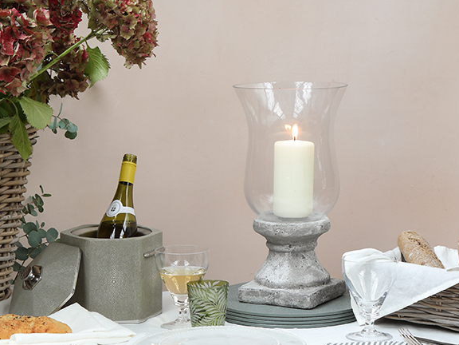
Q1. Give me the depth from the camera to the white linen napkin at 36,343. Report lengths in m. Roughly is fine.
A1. Close to 1.88 m.

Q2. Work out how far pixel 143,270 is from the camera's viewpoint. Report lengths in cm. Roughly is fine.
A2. 211 cm from the camera.

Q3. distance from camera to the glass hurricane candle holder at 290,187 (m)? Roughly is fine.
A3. 2.07 m, roughly.

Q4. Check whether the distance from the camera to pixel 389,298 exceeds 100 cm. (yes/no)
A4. Yes.

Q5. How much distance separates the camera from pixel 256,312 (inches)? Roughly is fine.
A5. Around 81 in.

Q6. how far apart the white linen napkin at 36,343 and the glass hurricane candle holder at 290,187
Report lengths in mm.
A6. Straight line: 508 mm.

